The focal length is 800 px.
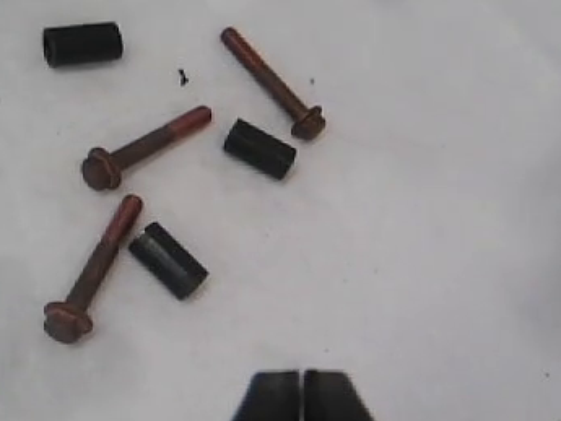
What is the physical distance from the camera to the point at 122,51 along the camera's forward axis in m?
0.397

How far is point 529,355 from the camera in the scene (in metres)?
0.407

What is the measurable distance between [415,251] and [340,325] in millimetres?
63

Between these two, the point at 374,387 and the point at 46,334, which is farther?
the point at 374,387

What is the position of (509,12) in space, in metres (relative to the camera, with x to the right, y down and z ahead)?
(0.146, -0.127, 0.514)

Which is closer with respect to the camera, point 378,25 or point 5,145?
point 5,145

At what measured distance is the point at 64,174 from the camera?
359 millimetres

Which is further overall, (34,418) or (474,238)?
(474,238)

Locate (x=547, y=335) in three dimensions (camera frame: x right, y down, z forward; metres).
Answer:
(0.139, 0.065, 0.416)

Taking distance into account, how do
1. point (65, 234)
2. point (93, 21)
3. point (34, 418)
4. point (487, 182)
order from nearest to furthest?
point (34, 418), point (65, 234), point (93, 21), point (487, 182)

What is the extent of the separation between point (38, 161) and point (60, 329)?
8.1 centimetres

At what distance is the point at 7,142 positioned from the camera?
356mm

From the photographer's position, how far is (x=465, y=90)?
471 millimetres

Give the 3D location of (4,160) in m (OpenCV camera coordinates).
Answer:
(-0.120, -0.022, 0.352)

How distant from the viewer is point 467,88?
0.472 m

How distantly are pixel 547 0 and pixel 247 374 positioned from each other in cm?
33.7

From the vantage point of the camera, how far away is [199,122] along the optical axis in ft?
1.278

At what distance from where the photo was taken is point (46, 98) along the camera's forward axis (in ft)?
1.220

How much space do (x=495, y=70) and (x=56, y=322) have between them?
304mm

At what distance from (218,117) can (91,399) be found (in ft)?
0.497

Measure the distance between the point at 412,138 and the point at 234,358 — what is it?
0.543ft

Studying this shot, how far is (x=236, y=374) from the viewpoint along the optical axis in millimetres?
349

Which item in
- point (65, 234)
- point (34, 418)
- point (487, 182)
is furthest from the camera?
point (487, 182)
